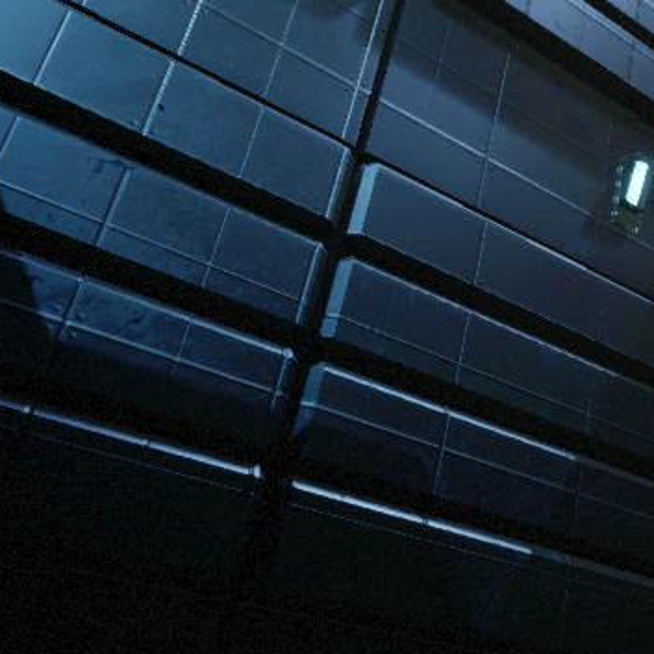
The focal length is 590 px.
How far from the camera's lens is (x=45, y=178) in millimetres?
4128

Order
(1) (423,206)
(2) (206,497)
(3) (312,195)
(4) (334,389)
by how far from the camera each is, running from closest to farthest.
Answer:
(2) (206,497), (4) (334,389), (3) (312,195), (1) (423,206)

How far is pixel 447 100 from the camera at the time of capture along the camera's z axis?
5.98m

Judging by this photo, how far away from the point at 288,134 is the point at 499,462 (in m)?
3.28

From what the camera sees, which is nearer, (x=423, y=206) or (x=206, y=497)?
(x=206, y=497)

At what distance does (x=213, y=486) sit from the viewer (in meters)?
4.09

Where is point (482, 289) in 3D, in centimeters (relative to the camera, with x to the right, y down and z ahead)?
(142, -33, 537)

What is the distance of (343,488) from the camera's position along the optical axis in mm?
4673

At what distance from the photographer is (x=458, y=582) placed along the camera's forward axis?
4.64 meters

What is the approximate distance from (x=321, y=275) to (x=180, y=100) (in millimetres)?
1694

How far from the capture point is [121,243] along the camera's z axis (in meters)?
4.23

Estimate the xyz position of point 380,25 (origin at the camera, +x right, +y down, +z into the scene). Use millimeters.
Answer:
(521, -2893, 5853)

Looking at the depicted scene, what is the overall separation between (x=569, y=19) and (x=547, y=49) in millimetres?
440

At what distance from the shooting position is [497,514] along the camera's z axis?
4.92 m

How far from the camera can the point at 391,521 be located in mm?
4538

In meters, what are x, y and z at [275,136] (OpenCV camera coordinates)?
(-0.42, -1.53, 4.89)

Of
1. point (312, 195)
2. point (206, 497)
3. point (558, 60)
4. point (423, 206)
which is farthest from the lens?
point (558, 60)

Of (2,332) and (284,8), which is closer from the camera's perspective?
(2,332)

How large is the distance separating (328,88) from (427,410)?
3011 millimetres

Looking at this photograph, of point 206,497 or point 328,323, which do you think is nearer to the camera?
point 206,497

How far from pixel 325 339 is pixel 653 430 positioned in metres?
3.59

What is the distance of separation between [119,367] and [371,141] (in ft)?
10.0

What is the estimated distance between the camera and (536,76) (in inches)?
258
